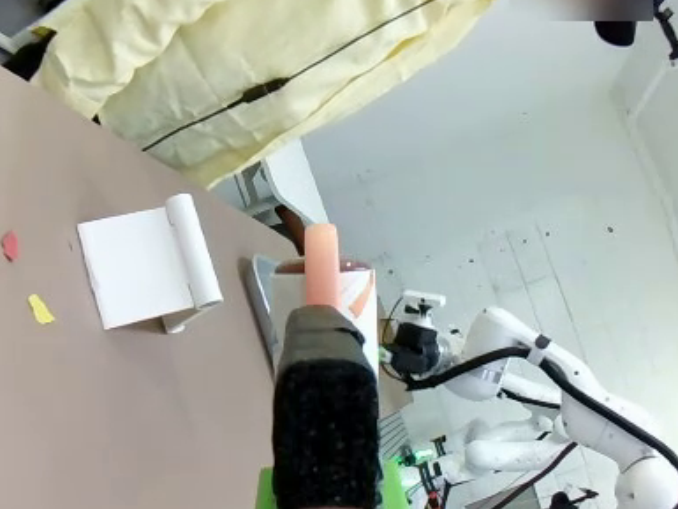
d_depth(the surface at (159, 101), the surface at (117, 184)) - 6.5 inches
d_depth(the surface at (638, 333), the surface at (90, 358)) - 124.9 inches
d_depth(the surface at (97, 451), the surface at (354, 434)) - 13.8 inches
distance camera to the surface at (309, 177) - 77.9 inches
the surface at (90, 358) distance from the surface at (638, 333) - 150.0 inches
